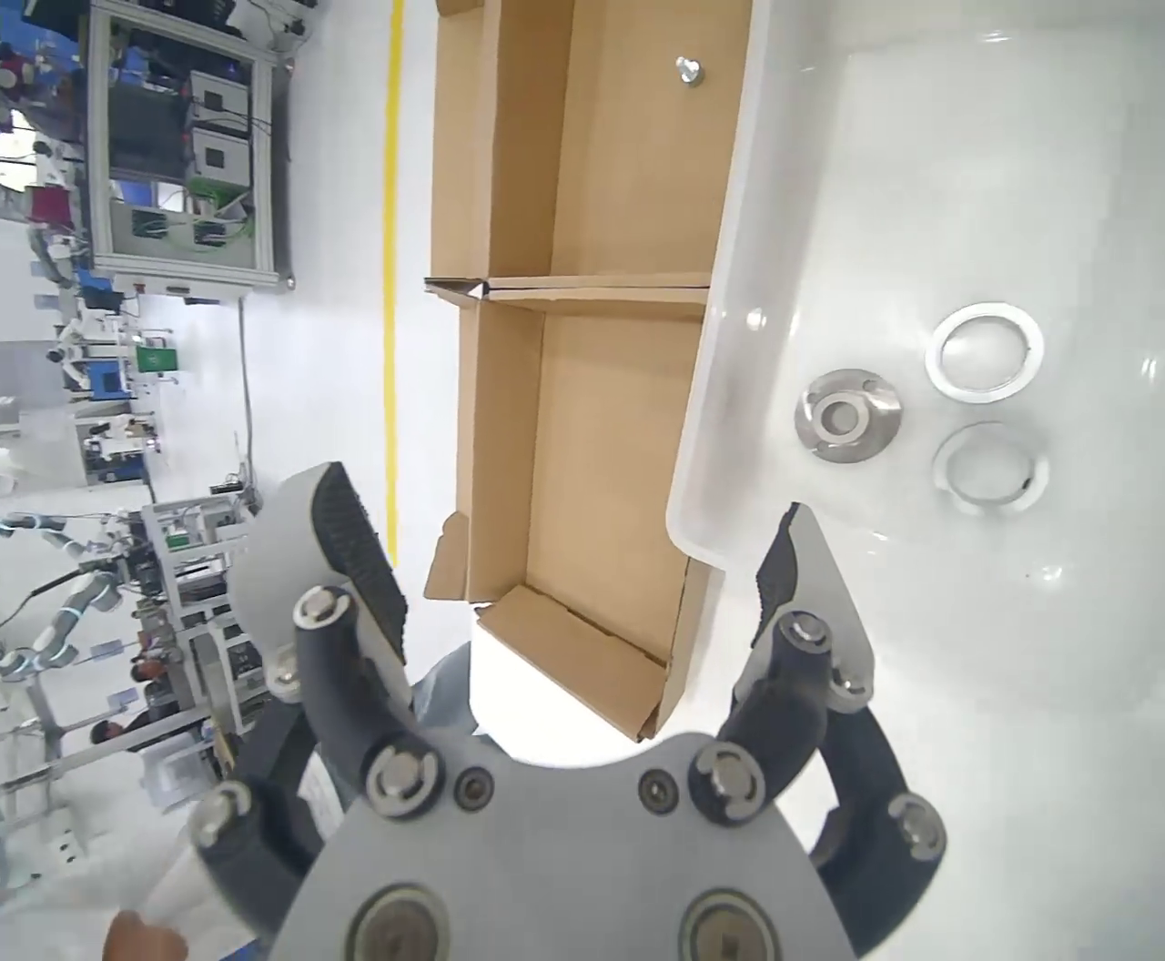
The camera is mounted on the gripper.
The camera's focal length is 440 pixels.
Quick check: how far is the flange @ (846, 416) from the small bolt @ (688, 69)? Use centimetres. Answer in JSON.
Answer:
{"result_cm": 24.9}
